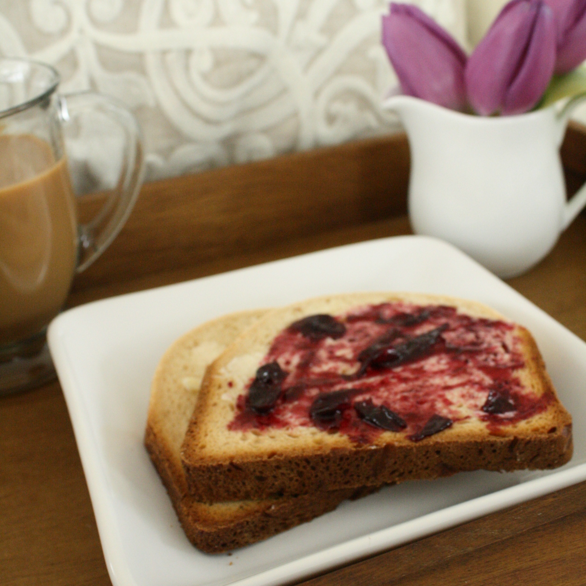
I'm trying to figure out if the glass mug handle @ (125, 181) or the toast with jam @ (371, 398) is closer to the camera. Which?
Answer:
toast with jam
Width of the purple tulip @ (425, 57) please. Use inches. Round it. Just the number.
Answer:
1
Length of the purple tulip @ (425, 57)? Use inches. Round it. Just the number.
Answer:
2
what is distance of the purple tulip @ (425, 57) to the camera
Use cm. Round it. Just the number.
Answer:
39
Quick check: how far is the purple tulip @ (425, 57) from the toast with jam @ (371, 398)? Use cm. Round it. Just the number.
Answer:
15
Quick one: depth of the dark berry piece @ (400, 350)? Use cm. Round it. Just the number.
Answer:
33
